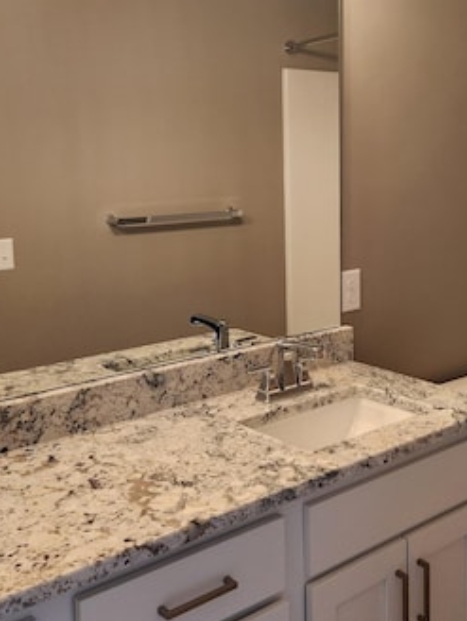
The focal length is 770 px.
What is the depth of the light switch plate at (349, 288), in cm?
218.2
